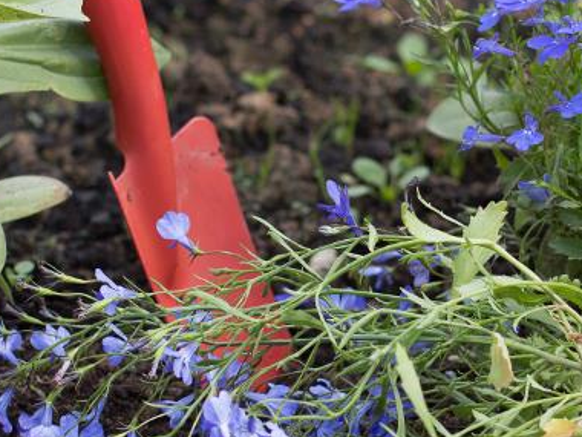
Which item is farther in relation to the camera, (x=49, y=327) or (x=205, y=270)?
(x=205, y=270)

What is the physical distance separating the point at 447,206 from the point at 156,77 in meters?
0.67

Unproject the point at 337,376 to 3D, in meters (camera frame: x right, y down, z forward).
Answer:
(0.06, 0.21, 1.98)

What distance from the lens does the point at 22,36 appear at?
2.25 m

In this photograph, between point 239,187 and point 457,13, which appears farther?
point 239,187

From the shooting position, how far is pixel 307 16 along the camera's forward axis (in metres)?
3.37

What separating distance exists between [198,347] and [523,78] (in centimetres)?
60

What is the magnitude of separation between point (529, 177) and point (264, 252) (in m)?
0.59

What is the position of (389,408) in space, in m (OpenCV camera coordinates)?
(0.13, 0.26, 2.04)

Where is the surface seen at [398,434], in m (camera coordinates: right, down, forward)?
(0.13, 0.27, 1.86)

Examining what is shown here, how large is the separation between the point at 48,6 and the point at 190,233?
57cm

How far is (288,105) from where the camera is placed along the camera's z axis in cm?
310

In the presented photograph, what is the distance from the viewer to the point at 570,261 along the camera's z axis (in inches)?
86.4

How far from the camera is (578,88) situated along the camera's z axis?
6.99 ft

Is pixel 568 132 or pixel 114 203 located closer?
pixel 568 132

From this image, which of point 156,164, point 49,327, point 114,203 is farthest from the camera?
point 114,203

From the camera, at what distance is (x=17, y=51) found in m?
2.24

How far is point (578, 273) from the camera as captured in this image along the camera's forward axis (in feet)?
7.25

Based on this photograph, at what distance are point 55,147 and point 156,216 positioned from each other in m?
0.65

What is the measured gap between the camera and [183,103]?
3.06 m

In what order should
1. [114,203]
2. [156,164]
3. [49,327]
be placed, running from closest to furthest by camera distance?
[49,327] < [156,164] < [114,203]

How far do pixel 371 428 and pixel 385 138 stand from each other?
1.07m

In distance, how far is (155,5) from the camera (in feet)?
11.0
